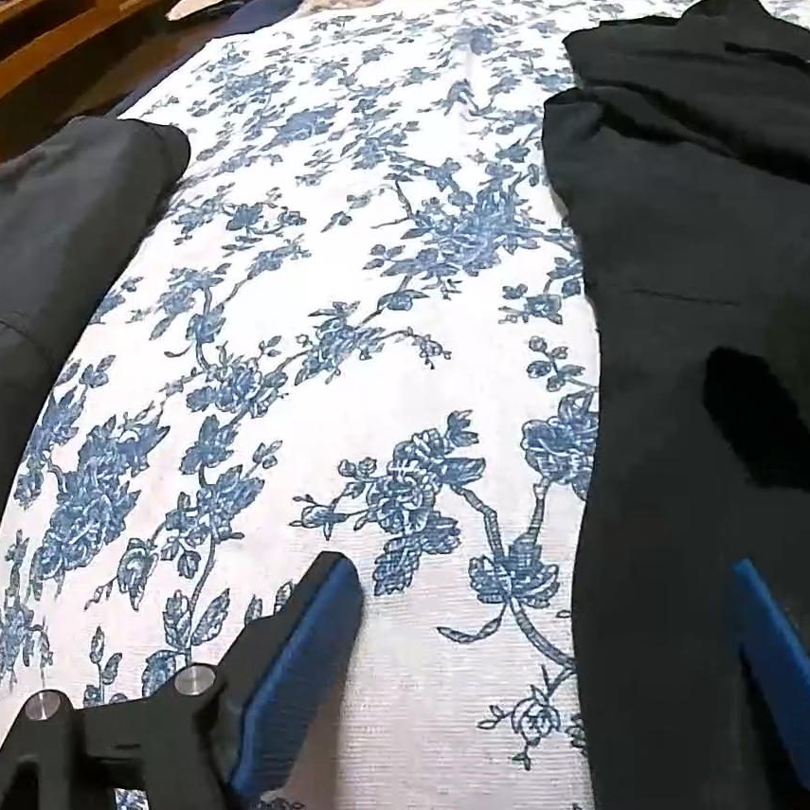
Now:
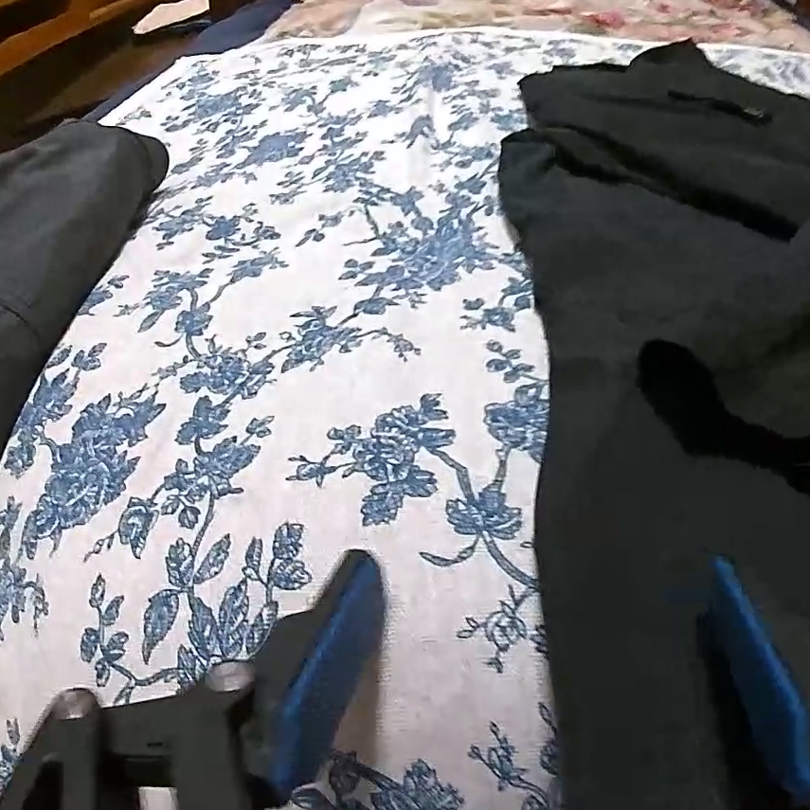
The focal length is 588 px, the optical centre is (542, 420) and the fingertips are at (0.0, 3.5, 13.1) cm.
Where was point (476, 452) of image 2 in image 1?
[508, 489]
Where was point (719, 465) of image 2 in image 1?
[794, 498]
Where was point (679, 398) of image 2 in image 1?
[754, 410]
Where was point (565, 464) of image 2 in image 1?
[611, 474]
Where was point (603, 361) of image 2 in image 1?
[662, 364]
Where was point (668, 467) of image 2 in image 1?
[733, 495]
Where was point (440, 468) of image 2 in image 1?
[464, 513]
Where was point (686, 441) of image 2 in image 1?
[754, 466]
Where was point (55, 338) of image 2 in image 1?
[64, 352]
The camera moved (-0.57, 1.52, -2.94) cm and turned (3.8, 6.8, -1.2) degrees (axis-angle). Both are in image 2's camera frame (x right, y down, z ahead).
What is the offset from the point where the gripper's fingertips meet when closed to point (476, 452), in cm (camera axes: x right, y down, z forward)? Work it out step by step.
Match in image 1: (508, 489)
Lens distortion: small
Corrected for the turn = (508, 489) rotated by (-3.8, -6.8, 1.2) degrees = (435, 529)
Shift in y = 529 − 452 = 77 px
Pixels from centre = 529 − 420 = 109 px
Depth = (focal length × move down − pixels from centre × move ahead) / shift = (588 × 1.52 − 109 × (-2.94)) / 77 = (893.76 − (-320.46)) / 77 = 1214.22 / 77 = 15.8 cm
Right of the camera = (x − centre x) × depth / focal length = (476 − 542) × 15.8 / 588 = -1.8 cm
Down from the camera = (y − centre y) × depth / focal length = (452 − 420) × 15.8 / 588 = 0.9 cm
Offset = (right, down, depth) − fingertips = (-1.8, 0.9, 15.8) − (0.0, 3.5, 13.1) = (-1.8, -2.6, 2.7) cm
Between the fingers? no
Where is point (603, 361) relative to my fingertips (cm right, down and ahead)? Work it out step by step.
Match in image 1: (662, 364)
Lens distortion: small
Corrected for the turn = (662, 364) rotated by (-3.8, -6.8, 1.2) degrees = (591, 406)
Shift in y = 406 − 361 = 45 px
Pixels from centre = 406 − 420 = -14 px
Depth = (focal length × move down − pixels from centre × move ahead) / shift = (588 × 1.52 − (-14) × (-2.94)) / 45 = (893.76 − 41.16) / 45 = 852.6 / 45 = 18.9 cm
Right of the camera = (x − centre x) × depth / focal length = (603 − 542) × 18.9 / 588 = 2.0 cm
Down from the camera = (y − centre y) × depth / focal length = (361 − 420) × 18.9 / 588 = -1.9 cm
Offset = (right, down, depth) − fingertips = (2.0, -1.9, 18.9) − (0.0, 3.5, 13.1) = (2.0, -5.4, 5.8) cm
Between the fingers? no
